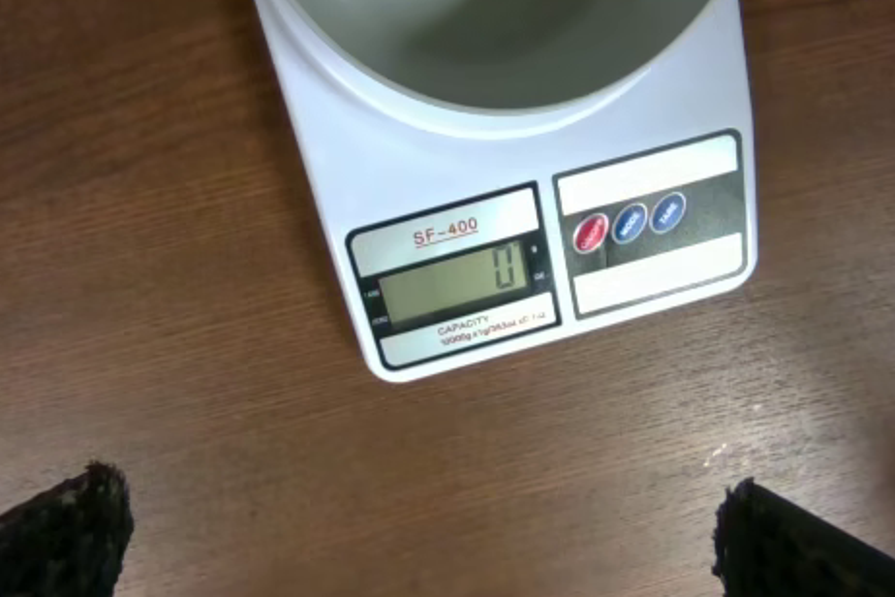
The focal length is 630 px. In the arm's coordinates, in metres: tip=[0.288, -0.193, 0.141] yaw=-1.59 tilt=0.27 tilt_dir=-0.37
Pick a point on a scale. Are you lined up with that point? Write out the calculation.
Scale: pixel (514, 241)
Going straight down, the gripper lands at: (397, 310)
Gap right in the picture: about 0.042 m
Gap up in the picture: about 0.025 m
Picture right, in the arm's axes = (cos(yaw), sin(yaw)) = (cos(-1.59), sin(-1.59)) = (-0.019, -1.000)
Picture up, in the arm's axes = (-sin(yaw), cos(yaw)) = (1.000, -0.019)
Move = gap right * picture right + gap up * picture up = 0.042 * (-0.019, -1.000) + 0.025 * (1.000, -0.019) = (0.024, -0.042) m
Target = tip + move = (0.288, -0.193) + (0.024, -0.042) = (0.312, -0.235) m
Distance to move = sqrt(0.024^2 + (-0.042)^2) = 0.048 m
Lined up (within 0.02 m)? 0.048 >= 0.02, so no
